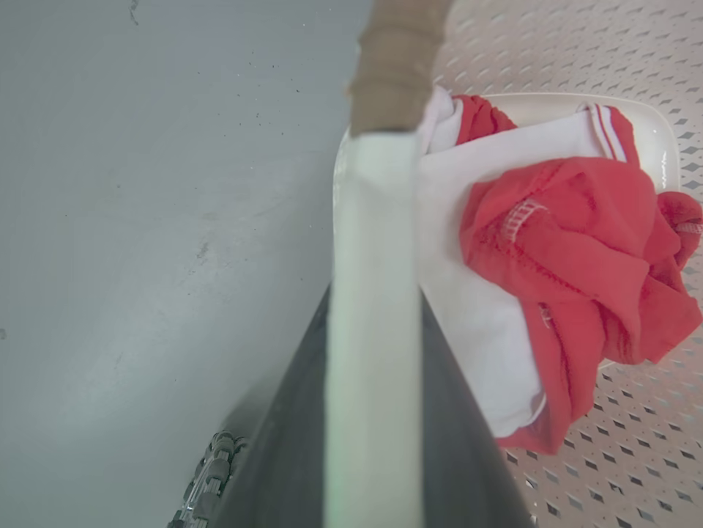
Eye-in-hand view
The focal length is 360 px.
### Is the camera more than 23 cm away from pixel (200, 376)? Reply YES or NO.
YES

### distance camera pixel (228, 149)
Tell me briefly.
Pixel (228, 149) lies at roughly 42.4 cm from the camera.

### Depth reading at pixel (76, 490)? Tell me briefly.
Along the camera's viewing axis, pixel (76, 490) is 45.2 cm out.

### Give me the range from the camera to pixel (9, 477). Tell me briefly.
Relative to the camera, pixel (9, 477) sits at a depth of 44.1 cm.

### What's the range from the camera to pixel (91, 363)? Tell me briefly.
The range from the camera to pixel (91, 363) is 43.5 cm.

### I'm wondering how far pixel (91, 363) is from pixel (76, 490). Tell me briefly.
The actual distance between pixel (76, 490) and pixel (91, 363) is close to 16.6 cm.

